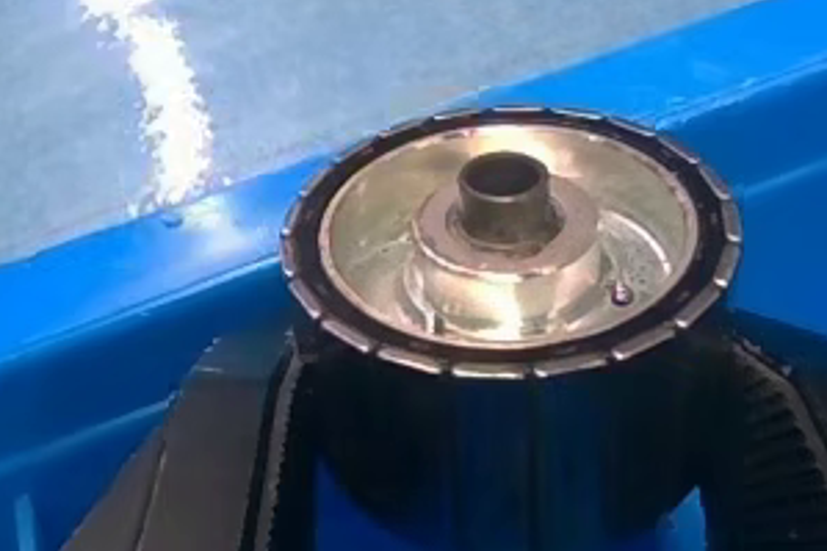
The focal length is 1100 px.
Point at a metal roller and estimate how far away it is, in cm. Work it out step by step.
Position in the image: (510, 275)
Edge pixels: (302, 335), (720, 335)
Size in the image = 720 − 302 = 418 px
True size ≈ 3.2 cm
Depth = focal length × true size / size in the image = 1100 × 3.2 / 418 = 8.4 cm
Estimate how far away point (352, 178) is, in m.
0.103
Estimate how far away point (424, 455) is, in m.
0.086
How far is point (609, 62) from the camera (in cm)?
13.0
